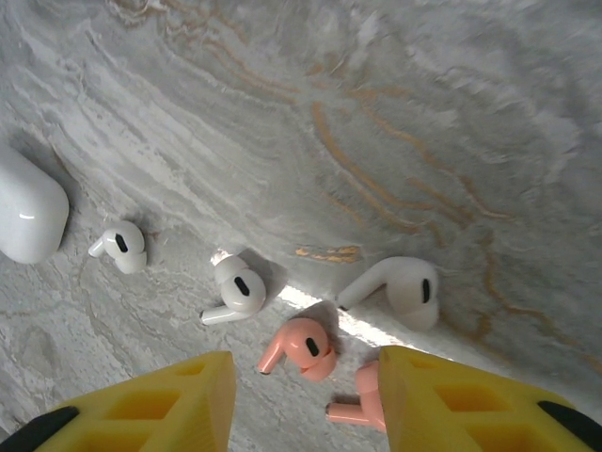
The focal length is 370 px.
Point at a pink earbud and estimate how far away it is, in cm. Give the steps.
Position in the image: (302, 338)
Endpoints: (270, 343), (335, 353)
Apparent size = √((335 − 270)² + (353 − 343)²) = 66 px
Real size ≈ 2.3 cm
Distance from the camera = focal length × real size ÷ apparent size = 370 × 2.3 ÷ 66 = 12.9 cm
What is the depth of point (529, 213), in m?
0.100
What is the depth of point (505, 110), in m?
0.099
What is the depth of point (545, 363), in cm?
10.4
